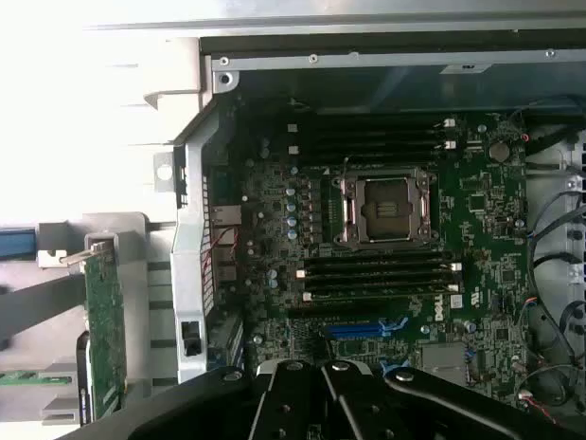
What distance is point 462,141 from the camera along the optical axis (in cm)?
36.3

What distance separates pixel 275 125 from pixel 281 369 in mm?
280

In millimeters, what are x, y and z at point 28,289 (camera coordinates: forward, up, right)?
(294, -55, -210)

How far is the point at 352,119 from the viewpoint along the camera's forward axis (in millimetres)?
357

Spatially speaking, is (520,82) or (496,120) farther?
(496,120)

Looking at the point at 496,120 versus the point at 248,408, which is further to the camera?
the point at 496,120

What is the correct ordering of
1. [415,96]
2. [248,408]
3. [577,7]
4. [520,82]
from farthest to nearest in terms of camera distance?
[577,7] > [415,96] > [520,82] > [248,408]

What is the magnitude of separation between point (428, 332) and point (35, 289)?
35.2cm

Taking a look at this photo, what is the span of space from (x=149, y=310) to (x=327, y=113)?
0.263 metres

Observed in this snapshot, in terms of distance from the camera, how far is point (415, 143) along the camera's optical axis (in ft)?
1.177

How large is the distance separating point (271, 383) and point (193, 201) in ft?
0.482

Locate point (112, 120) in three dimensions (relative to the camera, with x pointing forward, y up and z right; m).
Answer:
(0.371, 0.099, -0.181)

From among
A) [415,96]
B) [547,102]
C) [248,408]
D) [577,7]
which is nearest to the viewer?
[248,408]

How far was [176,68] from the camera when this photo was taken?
0.205 m

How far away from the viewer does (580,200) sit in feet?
1.199

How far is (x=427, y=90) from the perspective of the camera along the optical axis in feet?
0.975

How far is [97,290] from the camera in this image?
0.989ft

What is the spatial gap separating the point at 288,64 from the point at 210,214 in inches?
6.01

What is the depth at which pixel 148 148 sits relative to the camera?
14.71 inches

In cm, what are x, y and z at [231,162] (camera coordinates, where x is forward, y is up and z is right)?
(35.6, 5.5, -5.9)

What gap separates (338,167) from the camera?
359 mm

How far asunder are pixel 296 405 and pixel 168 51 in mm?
193

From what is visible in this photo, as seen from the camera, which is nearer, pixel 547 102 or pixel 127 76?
pixel 547 102
